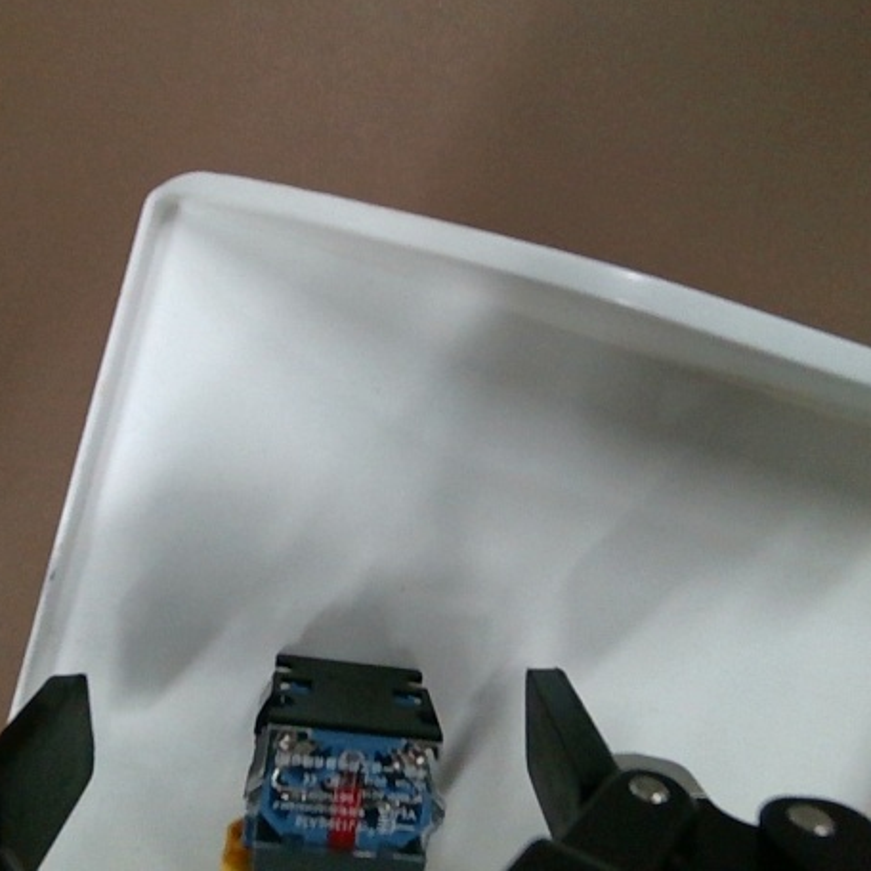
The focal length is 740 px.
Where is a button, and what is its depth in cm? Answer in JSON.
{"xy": [344, 766], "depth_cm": 15.2}
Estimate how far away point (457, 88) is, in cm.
34.6
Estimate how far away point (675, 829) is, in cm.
9.6
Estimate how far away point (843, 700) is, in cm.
19.0
